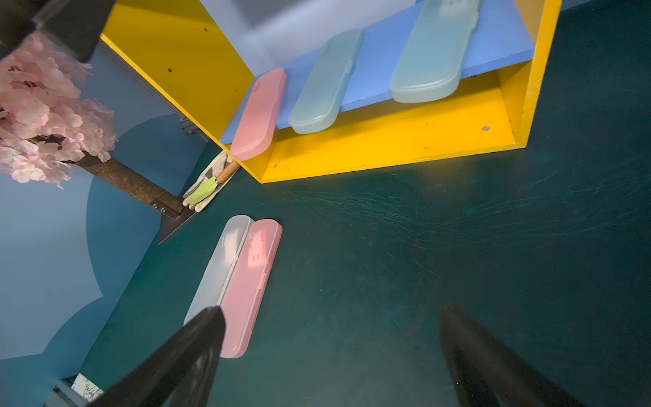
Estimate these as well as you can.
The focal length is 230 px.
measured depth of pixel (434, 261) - 306 millimeters
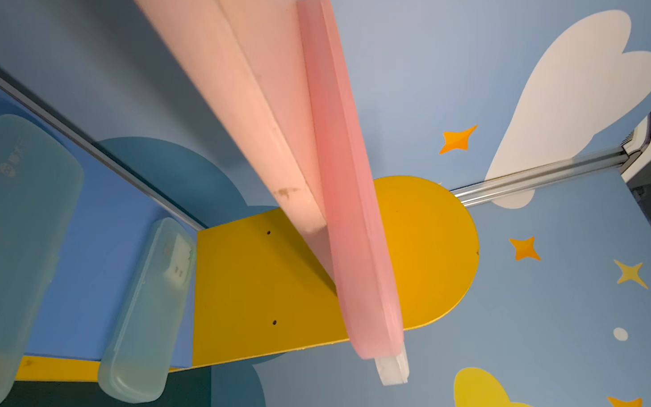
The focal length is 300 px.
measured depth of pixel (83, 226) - 290 millimeters
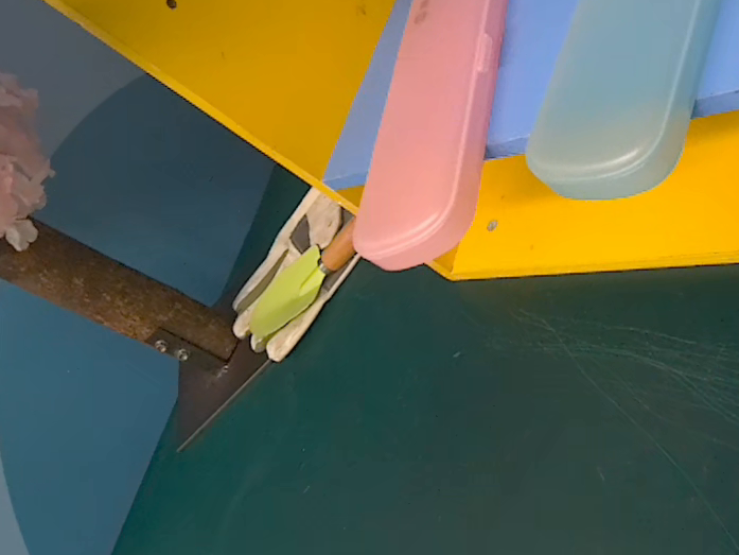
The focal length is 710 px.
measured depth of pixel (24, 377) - 796 millimeters
